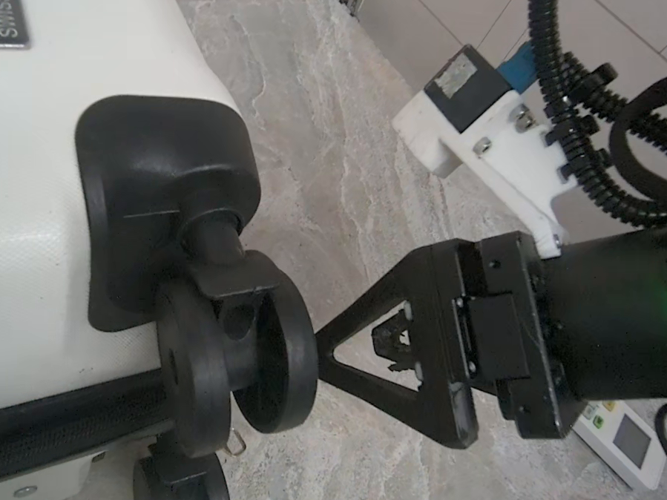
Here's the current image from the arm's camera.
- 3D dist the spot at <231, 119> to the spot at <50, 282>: 84 mm.
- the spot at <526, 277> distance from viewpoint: 191 mm.
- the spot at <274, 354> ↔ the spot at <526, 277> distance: 93 mm.
